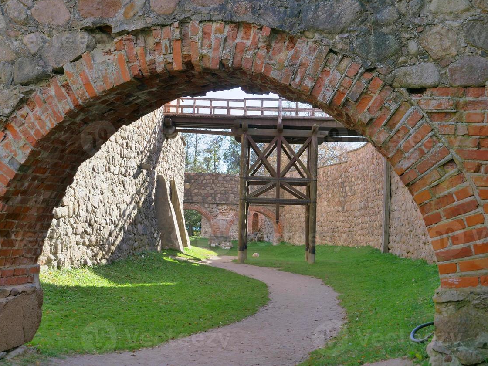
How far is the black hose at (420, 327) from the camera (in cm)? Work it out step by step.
Endpoints: (409, 337), (433, 324)
Actual span ≈ 23.9 cm
Apparent span = √((433 − 409)² + (337 − 324)²) = 27 px
Focal length ≈ 490 px
Depth = focal length × actual span ÷ apparent span = 490 × 23.9 ÷ 27 = 433.7 cm
